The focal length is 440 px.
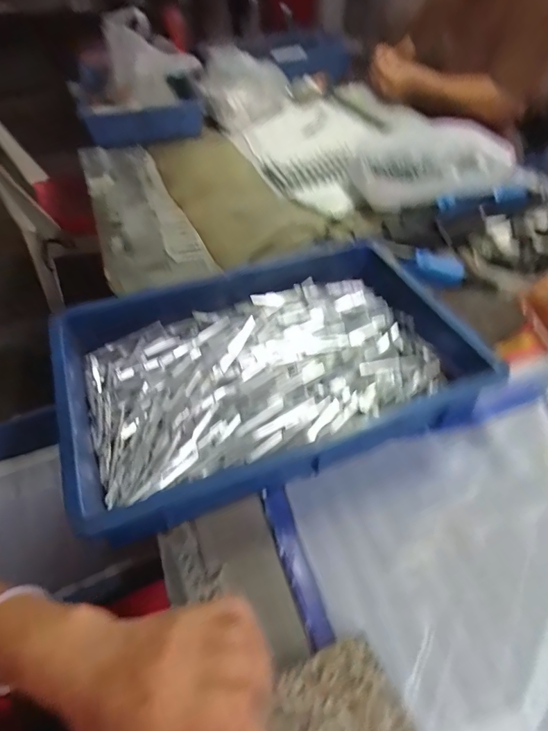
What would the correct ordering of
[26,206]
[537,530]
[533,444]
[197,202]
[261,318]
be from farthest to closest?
1. [26,206]
2. [197,202]
3. [261,318]
4. [533,444]
5. [537,530]

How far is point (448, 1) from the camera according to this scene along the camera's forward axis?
1.04 meters

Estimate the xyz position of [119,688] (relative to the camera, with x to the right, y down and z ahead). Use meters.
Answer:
(-0.082, 0.171, 0.233)

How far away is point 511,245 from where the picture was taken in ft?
2.21

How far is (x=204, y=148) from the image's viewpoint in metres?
1.03

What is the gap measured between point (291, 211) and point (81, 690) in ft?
2.63

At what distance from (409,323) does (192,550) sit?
0.36m

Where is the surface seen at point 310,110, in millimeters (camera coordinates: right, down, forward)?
(97, -682, 1180)

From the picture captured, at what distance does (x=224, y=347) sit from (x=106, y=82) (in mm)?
1250

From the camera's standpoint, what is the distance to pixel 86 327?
533 mm

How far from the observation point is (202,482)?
14.59 inches

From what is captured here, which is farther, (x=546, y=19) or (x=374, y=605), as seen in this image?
(x=546, y=19)

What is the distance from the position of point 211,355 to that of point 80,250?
98.3 centimetres

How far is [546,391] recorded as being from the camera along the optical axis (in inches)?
20.19

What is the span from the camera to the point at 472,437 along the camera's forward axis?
0.47 m

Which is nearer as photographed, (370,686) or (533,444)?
(370,686)

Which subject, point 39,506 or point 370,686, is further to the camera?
point 39,506

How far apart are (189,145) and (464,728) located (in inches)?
46.03

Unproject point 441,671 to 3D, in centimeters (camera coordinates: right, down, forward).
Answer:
(12.9, 23.6, 34.0)

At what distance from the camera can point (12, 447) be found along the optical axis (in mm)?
657

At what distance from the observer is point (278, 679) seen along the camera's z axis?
309 millimetres

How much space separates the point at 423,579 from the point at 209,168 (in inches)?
35.83

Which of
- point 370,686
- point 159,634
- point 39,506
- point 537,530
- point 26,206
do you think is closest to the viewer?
point 159,634
